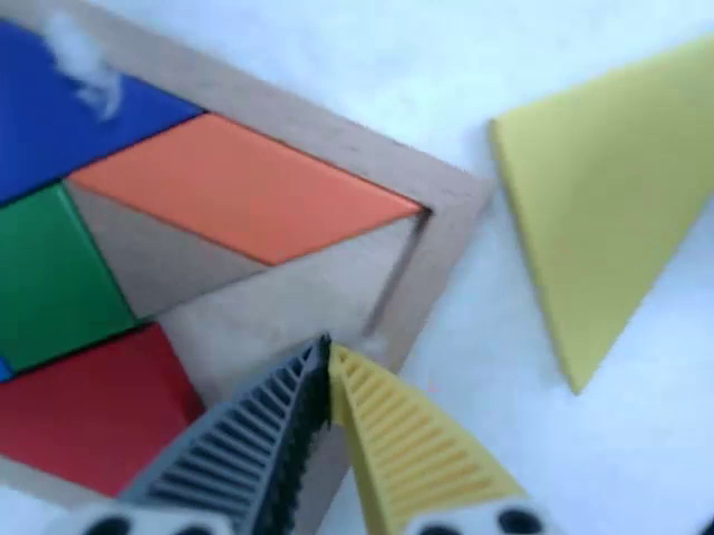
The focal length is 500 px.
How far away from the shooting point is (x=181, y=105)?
4.31 inches

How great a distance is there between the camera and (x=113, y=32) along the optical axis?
0.349ft

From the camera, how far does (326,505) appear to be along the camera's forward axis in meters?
0.14

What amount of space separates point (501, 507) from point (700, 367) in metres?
0.09

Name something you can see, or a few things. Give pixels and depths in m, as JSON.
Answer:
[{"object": "orange parallelogram", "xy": [240, 190], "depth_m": 0.115}]

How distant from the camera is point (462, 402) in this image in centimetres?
13.8

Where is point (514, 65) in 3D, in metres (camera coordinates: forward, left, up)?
(0.111, -0.035, 0.045)

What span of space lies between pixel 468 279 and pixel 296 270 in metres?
0.04

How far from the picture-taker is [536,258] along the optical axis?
0.397ft

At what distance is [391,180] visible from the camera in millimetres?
114

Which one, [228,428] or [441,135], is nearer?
[228,428]

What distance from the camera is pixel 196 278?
0.12 meters

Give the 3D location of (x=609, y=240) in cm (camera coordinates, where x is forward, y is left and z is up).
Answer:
(11.8, -5.9, 0.7)

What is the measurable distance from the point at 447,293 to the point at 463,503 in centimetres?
5.8

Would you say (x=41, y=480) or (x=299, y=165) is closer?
(x=299, y=165)

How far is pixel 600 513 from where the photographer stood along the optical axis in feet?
0.47

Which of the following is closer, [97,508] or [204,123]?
[97,508]

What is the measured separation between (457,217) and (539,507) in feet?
0.21
